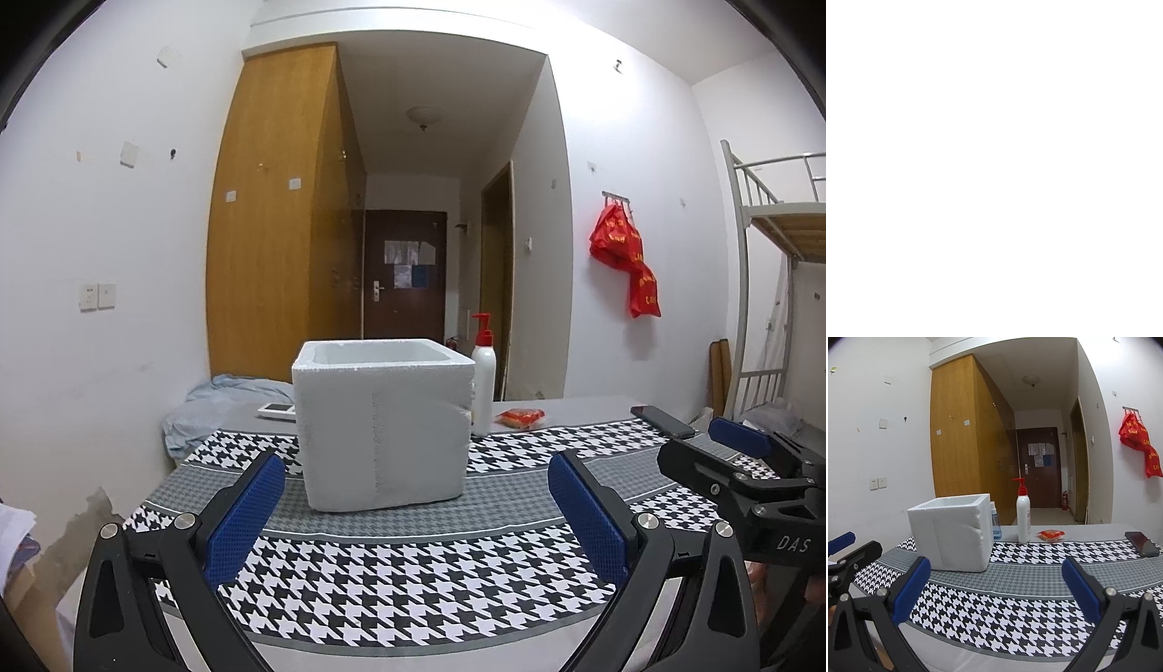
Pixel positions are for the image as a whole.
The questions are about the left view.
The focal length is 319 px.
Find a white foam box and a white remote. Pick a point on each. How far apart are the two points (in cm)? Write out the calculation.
White foam box: at (384, 421), depth ~ 29.5 cm
White remote: at (276, 411), depth ~ 54.5 cm
Difference in the image plane ~ 23.2 cm
Depth difference = 54.5 - 29.5 = 25.0 cm
Straight-line distance = sqrt(difference in the image plane**2 + depth difference**2) = sqrt(23.2**2 + 25.0**2) = 34.1 cm
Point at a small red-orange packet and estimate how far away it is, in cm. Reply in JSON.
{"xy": [518, 416], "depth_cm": 53.6}
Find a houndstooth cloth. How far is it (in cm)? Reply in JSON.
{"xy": [413, 580], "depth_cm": 22.1}
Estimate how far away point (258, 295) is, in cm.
139.5
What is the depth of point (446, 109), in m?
2.04
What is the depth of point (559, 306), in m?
1.54
